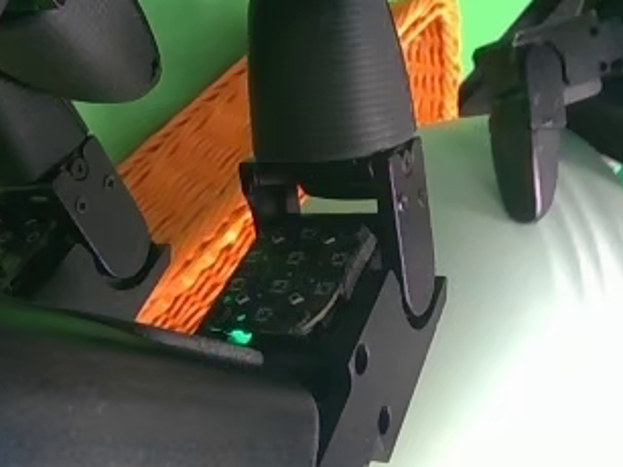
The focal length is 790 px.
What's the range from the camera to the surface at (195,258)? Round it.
13 in

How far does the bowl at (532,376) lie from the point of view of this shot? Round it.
10 in

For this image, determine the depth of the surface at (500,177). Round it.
11 in

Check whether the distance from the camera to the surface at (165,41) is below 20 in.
Yes

